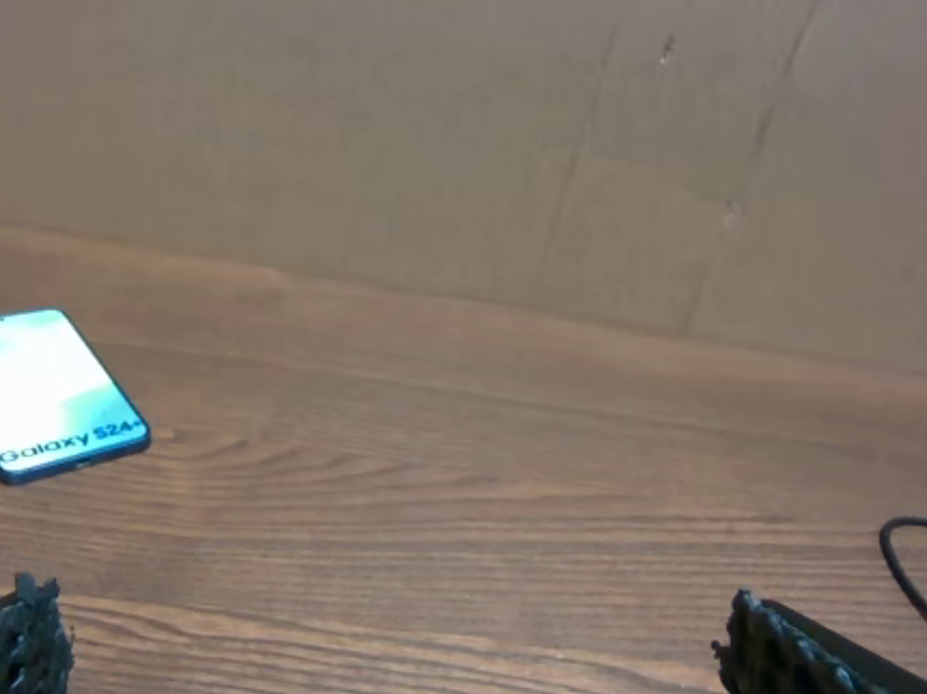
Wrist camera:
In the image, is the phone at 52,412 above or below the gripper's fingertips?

In the image, the phone at 52,412 is above the gripper's fingertips.

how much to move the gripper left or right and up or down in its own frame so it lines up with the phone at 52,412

It's 188mm left and 108mm down.

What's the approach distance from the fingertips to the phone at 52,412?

About 258mm, forward only.

